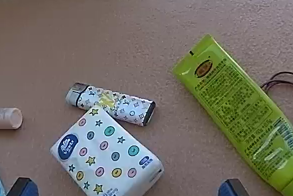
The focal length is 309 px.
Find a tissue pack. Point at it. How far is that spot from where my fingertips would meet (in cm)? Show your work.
Where the fingertips would meet: pixel (129, 187), depth: about 12.9 cm
Tissue pack: pixel (107, 170), depth: about 21.0 cm
Forward = object depth - fingertip depth = 21.0 - 12.9 = 8.1 cm
Right of the fingertips: about -1.4 cm
Down from the fingertips: about 1.0 cm
Distance = sqrt(forward^2 + right^2 + down^2) = sqrt(8.1^2 + (-1.4)^2 + 1.0^2) = 8.3 cm
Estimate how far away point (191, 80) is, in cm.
24.4
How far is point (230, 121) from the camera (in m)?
0.217
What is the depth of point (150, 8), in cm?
32.5
